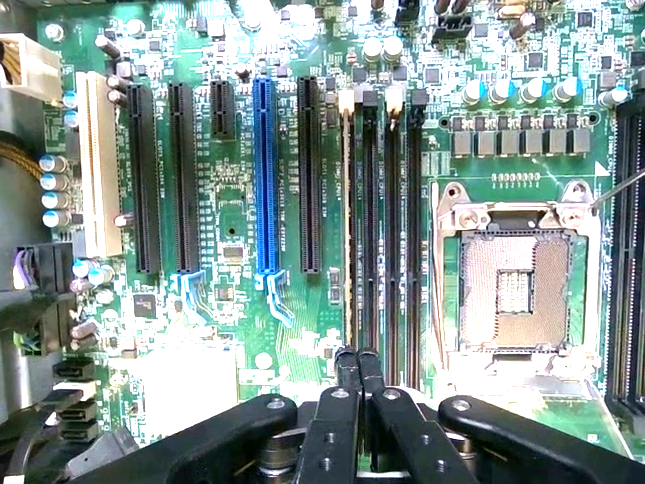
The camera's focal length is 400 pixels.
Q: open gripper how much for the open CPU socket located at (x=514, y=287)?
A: 48 millimetres.
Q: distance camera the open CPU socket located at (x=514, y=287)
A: 186 millimetres.
